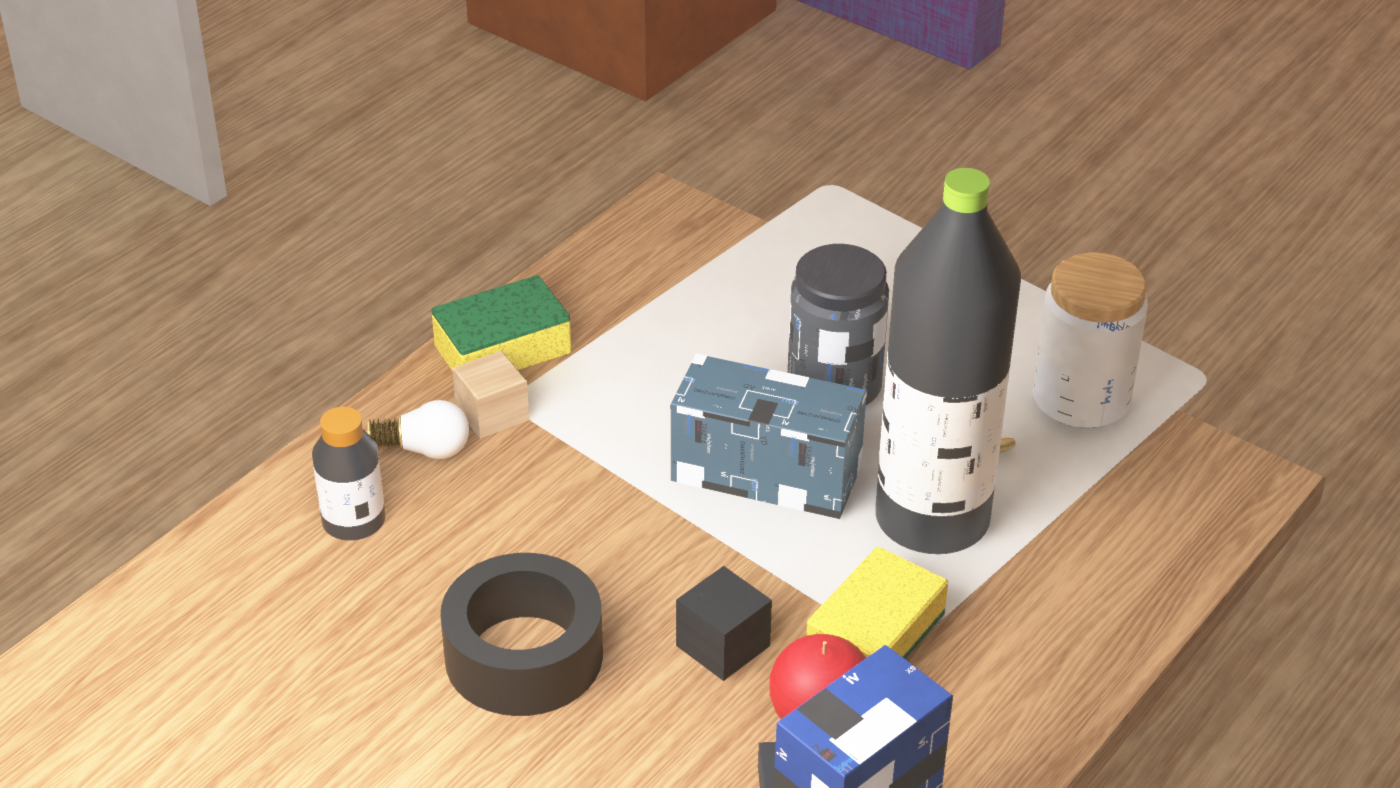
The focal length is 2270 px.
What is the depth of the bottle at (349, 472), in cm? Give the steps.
Physical size ≈ 4.7 cm
Opposite edges: (315, 477), (379, 469)
Size in pixels = √((379 - 315)² + (477 - 469)²) = 64 px
Distance from the camera = focal length × physical size / size in pixels = 2270 × 4.7 / 64 = 166.7 cm
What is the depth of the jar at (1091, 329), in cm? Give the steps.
Physical size ≈ 13.9 cm
Opposite edges: (1075, 426), (1104, 253)
Size in pixels = √((1104 - 1075)² + (426 - 253)²) = 175 px
Distance from the camera = focal length × physical size / size in pixels = 2270 × 13.9 / 175 = 180.3 cm
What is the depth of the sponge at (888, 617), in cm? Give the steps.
Physical size ≈ 6.8 cm
Opposite edges: (846, 580), (918, 643)
Size in pixels = √((918 - 846)² + (643 - 580)²) = 96 px
Distance from the camera = focal length × physical size / size in pixels = 2270 × 6.8 / 96 = 160.8 cm
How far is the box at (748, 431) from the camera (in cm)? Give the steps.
Physical size ≈ 14.9 cm
Opposite edges: (670, 415), (861, 456)
Size in pixels = √((861 - 670)² + (456 - 415)²) = 195 px
Distance from the camera = focal length × physical size / size in pixels = 2270 × 14.9 / 195 = 173.5 cm
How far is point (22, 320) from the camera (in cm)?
311.2
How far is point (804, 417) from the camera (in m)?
1.69
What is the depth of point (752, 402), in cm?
170.3
